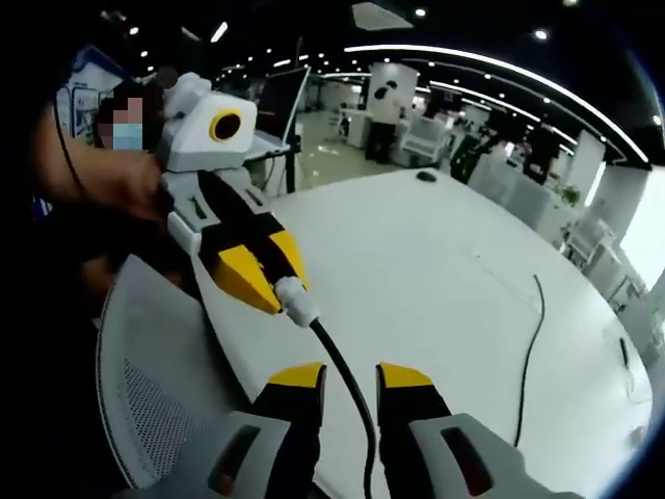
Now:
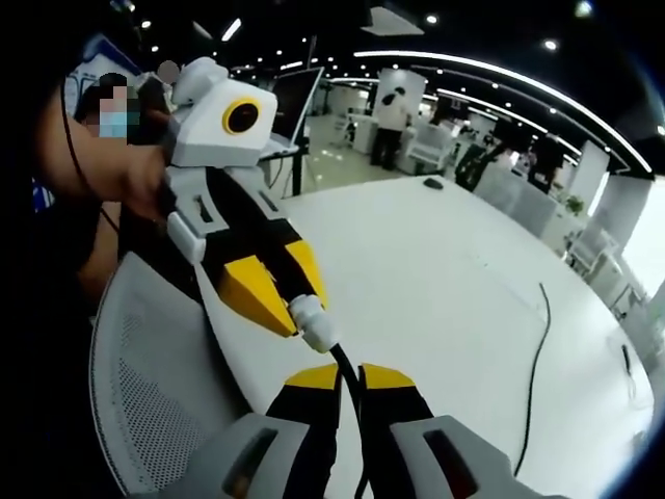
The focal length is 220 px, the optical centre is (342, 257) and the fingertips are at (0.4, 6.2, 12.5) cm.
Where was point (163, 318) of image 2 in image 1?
[164, 315]
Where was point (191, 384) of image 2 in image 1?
[192, 375]
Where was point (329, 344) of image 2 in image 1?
[309, 319]
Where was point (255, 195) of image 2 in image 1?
[242, 193]
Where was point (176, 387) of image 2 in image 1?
[176, 381]
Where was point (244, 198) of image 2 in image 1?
[233, 195]
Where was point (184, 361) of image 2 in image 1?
[184, 355]
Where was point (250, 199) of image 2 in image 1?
[238, 196]
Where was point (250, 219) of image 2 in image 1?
[239, 214]
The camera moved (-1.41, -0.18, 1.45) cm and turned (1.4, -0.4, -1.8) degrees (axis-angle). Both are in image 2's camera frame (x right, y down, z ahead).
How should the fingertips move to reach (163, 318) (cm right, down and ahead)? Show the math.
Match in image 1: (164, 315)
Lens distortion: too large to triangulate
Depth by eye ≈ 20.9 cm
Right of the camera ≈ -23.4 cm
Down from the camera ≈ 7.9 cm
Offset = (right, down, depth) - fingertips = (-23.4, 7.9, 20.9) - (0.4, 6.2, 12.5) = (-23.8, 1.7, 8.4) cm
Between the fingers? no
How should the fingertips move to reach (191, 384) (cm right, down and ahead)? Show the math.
Match in image 1: (192, 375)
Lens distortion: too large to triangulate
Depth by eye ≈ 18.7 cm
Right of the camera ≈ -18.3 cm
Down from the camera ≈ 15.3 cm
Offset = (right, down, depth) - fingertips = (-18.3, 15.3, 18.7) - (0.4, 6.2, 12.5) = (-18.7, 9.1, 6.2) cm
Between the fingers? no
